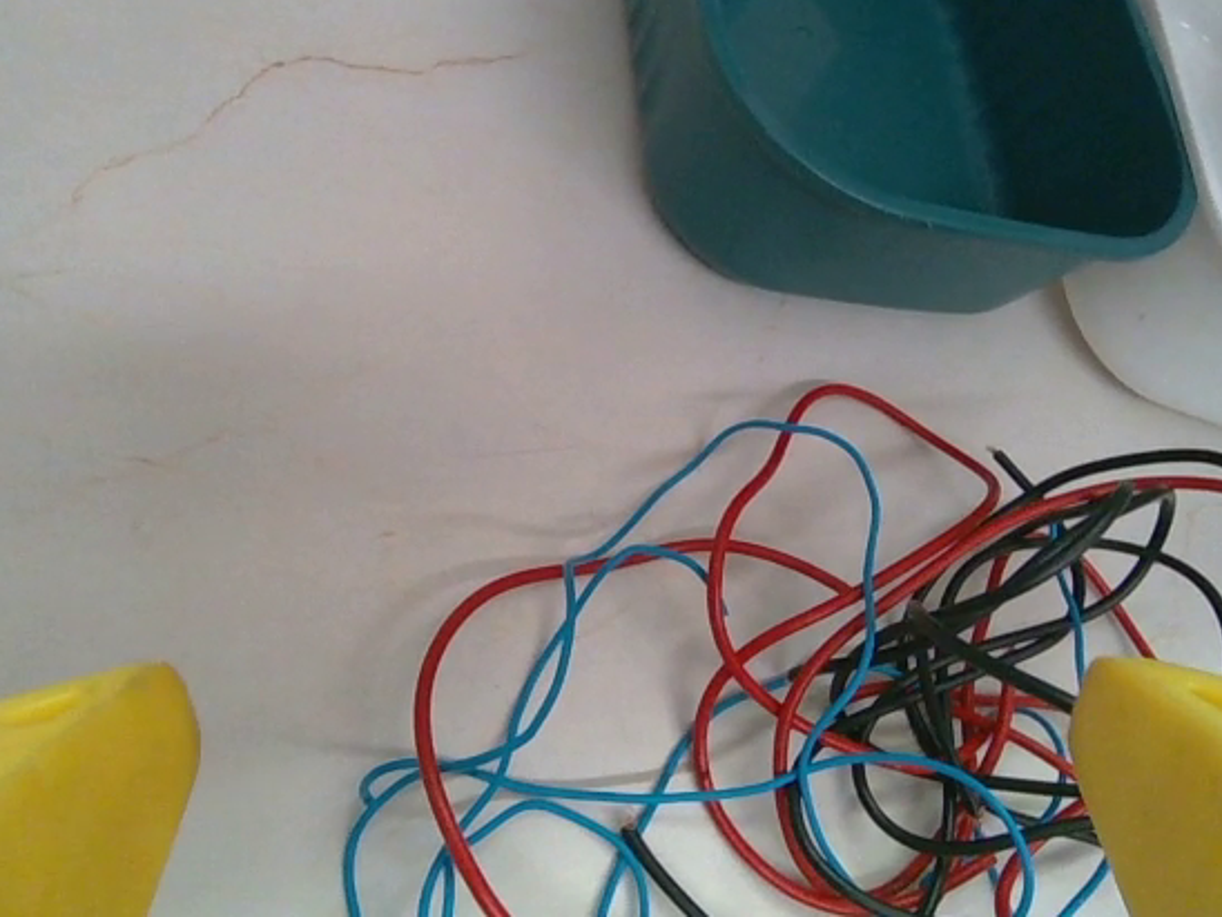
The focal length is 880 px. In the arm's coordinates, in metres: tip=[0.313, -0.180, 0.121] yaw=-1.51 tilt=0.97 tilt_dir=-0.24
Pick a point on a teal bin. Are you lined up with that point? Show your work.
Teal bin: pixel (906, 97)
Going straight down, the gripper lands at: (440, 755)
Error right in the image ≈ 0.151 m
Error up in the image ≈ 0.222 m
Image right, in the arm's axes = (cos(yaw), sin(yaw)) = (cos(-1.51), sin(-1.51)) = (0.061, -0.998)
Image up, in the arm's axes = (-sin(yaw), cos(yaw)) = (0.998, 0.061)
Move = error right * image right + error up * image up = 0.151 * (0.061, -0.998) + 0.222 * (0.998, 0.061) = (0.231, -0.137) m
New position = tip + move = (0.313, -0.180) + (0.231, -0.137) = (0.544, -0.317) m
Length of the move = sqrt(0.231^2 + (-0.137)^2) = 0.269 m
Lined up (within 0.02 m)? 0.269 >= 0.02, so no
